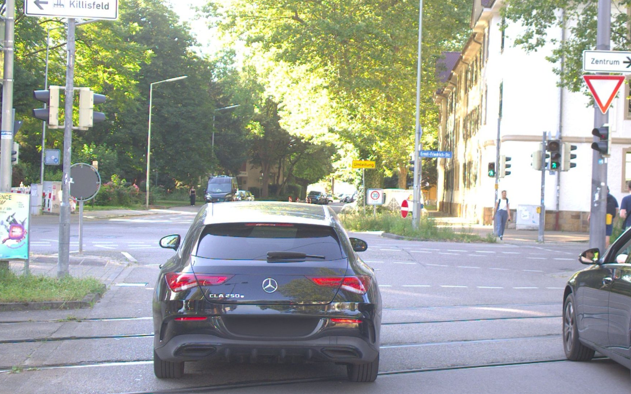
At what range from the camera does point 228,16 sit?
60.1 meters

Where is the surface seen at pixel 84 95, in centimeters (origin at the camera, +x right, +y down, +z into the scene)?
(-1089, -474, 5859)

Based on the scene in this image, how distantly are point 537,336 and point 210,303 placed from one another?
599 centimetres

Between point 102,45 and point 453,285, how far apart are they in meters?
46.6

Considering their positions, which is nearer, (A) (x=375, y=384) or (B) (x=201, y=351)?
(B) (x=201, y=351)

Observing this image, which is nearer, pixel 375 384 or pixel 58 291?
pixel 375 384

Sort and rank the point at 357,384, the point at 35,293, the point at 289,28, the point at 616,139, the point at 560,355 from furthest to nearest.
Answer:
1. the point at 289,28
2. the point at 616,139
3. the point at 35,293
4. the point at 560,355
5. the point at 357,384

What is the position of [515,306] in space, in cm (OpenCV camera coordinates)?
(279, 153, 1736)

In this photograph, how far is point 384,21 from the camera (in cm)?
5530

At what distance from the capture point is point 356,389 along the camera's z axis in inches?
381

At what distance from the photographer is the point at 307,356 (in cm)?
883

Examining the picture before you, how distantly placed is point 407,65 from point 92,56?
14.7 metres

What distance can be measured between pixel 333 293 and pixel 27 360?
3.39 meters

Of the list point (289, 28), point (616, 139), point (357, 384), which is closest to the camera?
point (357, 384)

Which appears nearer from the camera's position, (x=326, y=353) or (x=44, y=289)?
(x=326, y=353)

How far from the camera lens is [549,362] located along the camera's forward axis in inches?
467

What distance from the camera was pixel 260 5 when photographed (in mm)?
61800

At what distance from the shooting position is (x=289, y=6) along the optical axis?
57075mm

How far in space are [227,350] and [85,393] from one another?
1.22 metres

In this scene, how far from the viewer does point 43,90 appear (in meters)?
55.7

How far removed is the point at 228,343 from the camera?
28.8 feet

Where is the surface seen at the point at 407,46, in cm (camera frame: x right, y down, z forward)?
(446, -730, 6055)

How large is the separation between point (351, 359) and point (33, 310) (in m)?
6.77
